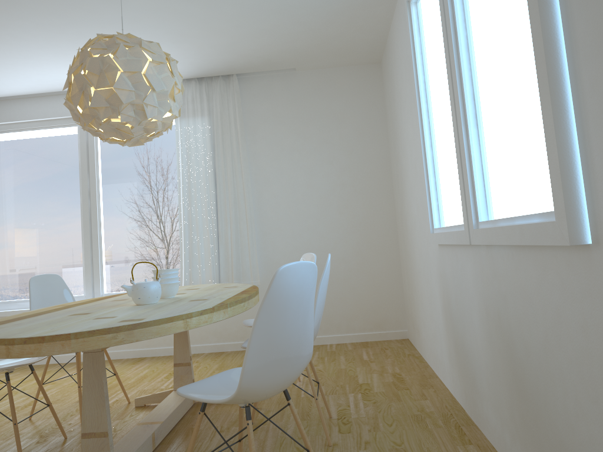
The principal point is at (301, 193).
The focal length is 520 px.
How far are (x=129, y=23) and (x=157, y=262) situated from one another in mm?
2399

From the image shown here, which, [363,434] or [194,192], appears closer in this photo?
[363,434]

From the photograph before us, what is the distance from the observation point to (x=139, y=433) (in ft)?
8.46

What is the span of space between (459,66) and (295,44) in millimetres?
2551

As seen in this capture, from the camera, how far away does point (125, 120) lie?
107 inches

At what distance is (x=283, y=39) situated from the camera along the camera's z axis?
4.41 meters

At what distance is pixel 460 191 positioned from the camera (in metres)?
2.32

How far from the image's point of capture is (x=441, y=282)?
124 inches

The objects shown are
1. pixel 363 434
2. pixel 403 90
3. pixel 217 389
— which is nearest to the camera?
pixel 217 389

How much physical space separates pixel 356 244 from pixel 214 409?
7.53 feet

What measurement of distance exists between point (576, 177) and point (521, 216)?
1.20 ft

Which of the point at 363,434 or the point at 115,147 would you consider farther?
the point at 115,147

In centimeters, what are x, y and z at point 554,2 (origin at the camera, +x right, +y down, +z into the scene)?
(66, -50, 136)

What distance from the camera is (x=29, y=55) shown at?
14.2ft

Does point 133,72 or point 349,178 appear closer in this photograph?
point 133,72

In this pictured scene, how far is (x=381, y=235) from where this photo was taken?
504cm

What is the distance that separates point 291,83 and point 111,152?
1993 mm

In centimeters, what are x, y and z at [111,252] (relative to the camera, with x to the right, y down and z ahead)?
(-193, 60, 528)

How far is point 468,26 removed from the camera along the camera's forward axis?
2212 mm

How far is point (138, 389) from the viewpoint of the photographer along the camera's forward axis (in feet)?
12.6

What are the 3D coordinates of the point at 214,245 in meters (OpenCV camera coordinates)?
(-0.84, 0.51, 5.01)

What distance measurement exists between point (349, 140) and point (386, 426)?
3.02 meters

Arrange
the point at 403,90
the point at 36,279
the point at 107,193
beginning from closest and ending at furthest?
1. the point at 36,279
2. the point at 403,90
3. the point at 107,193
